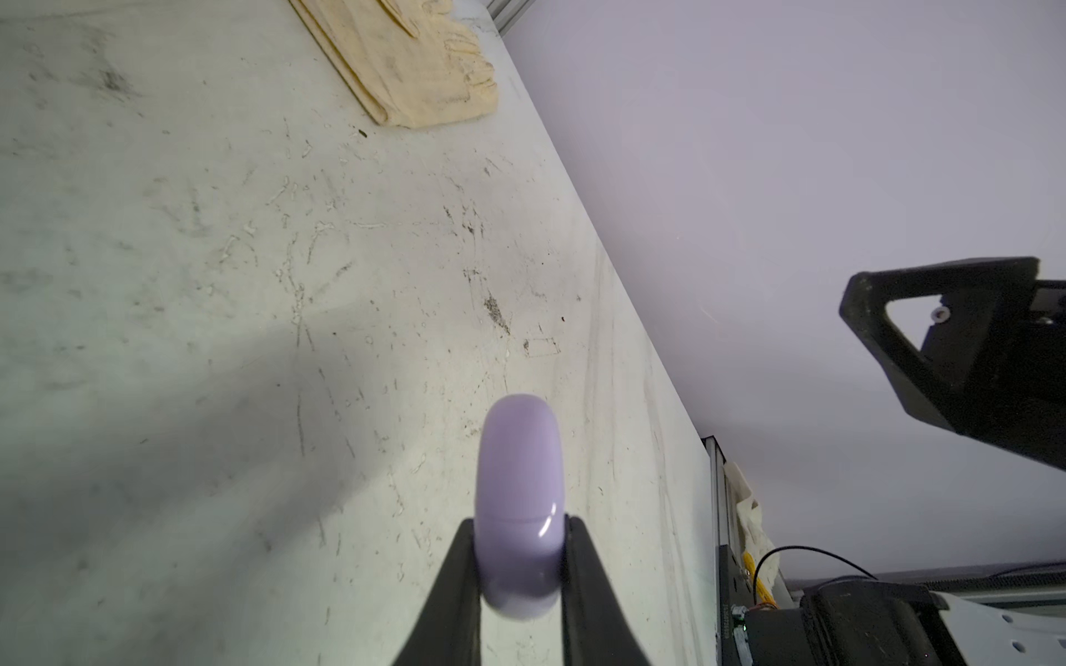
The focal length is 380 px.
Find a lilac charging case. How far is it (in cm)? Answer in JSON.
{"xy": [519, 516], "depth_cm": 7.6}
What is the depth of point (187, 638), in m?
0.090
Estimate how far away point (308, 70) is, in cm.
20.0
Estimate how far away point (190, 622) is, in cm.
9.1
